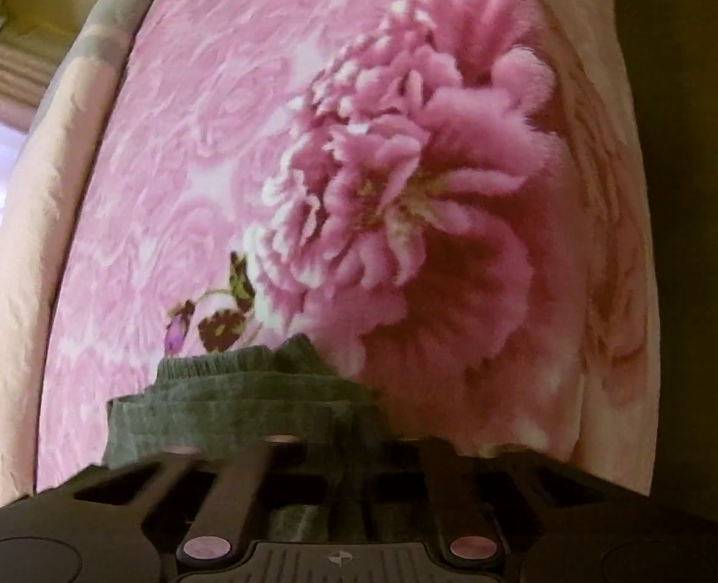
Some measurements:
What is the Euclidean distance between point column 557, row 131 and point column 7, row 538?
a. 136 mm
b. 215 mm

b.

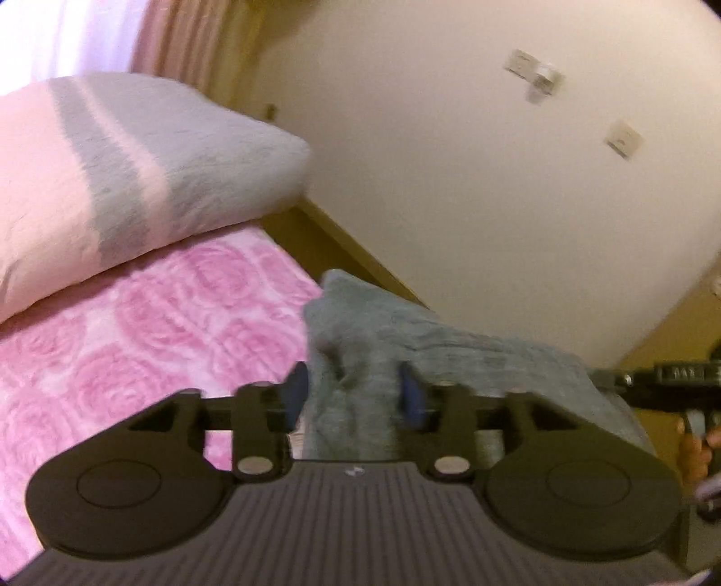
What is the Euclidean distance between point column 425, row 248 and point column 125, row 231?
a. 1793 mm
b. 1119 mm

b.

